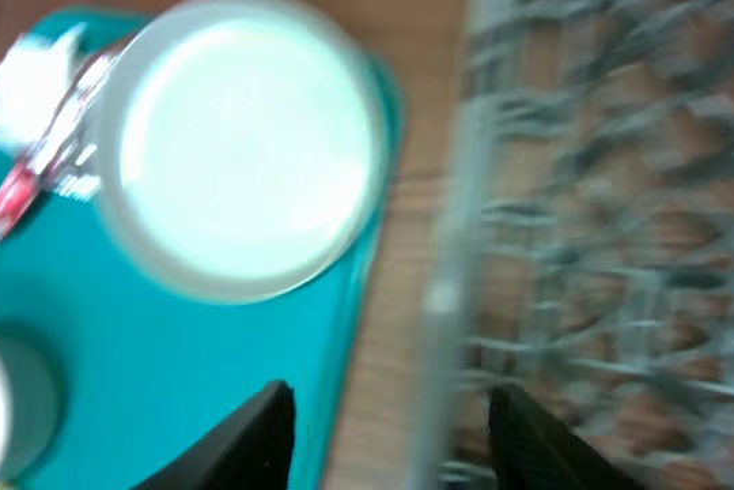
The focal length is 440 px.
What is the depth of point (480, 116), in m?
0.174
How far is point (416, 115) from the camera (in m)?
0.283
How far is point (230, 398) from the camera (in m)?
0.294
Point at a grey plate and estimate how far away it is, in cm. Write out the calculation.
Pixel: (238, 164)
Endpoints: (97, 151), (385, 151)
Size in pixels = 385 − 97 = 288 px
Actual size ≈ 18.5 cm
Depth = focal length × actual size / size in pixels = 440 × 18.5 / 288 = 28.3 cm
